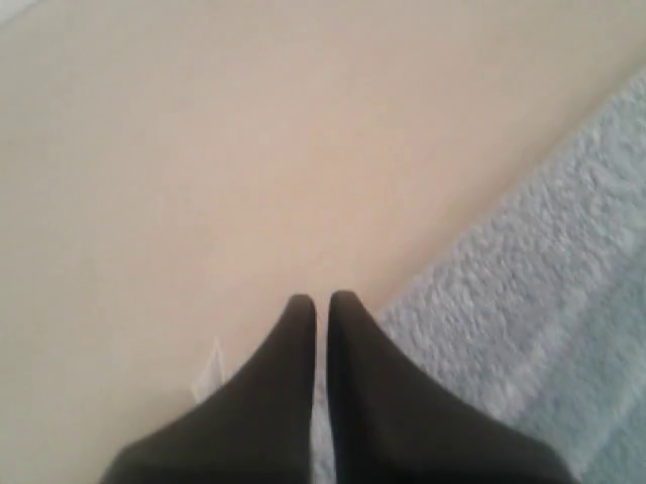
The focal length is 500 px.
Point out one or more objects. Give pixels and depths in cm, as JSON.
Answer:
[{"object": "towel", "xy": [545, 292], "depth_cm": 15.2}]

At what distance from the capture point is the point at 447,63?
19.7cm

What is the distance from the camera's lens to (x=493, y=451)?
55mm

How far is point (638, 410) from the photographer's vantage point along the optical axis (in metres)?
0.136

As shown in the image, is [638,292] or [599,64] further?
[599,64]

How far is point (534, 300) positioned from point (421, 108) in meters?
0.083

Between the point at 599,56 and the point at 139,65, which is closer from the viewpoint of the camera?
the point at 599,56

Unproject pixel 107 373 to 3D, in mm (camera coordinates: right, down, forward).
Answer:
(-80, 58, 189)

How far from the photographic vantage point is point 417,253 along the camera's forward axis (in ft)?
0.562

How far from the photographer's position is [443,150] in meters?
0.183

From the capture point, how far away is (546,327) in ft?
0.490

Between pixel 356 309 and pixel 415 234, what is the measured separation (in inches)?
2.96

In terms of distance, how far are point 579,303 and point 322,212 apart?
90 millimetres

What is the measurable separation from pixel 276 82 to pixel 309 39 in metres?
0.025

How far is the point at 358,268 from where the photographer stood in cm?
17.5

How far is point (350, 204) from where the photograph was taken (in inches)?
7.31

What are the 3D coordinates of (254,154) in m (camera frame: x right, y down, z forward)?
(-0.028, -0.027, 0.208)
